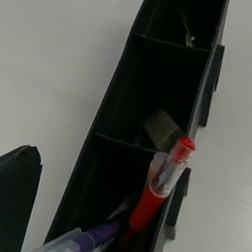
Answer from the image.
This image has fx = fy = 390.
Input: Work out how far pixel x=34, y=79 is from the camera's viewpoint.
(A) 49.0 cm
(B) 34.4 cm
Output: B
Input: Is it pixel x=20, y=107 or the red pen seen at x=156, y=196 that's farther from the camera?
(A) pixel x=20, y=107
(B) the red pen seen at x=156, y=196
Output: A
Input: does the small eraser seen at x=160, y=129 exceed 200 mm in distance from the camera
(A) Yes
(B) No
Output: A
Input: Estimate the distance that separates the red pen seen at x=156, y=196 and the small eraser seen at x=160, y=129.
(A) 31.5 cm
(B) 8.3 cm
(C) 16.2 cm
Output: B
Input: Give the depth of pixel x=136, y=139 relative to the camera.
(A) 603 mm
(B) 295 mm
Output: B
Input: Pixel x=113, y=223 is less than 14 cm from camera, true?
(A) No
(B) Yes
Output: A
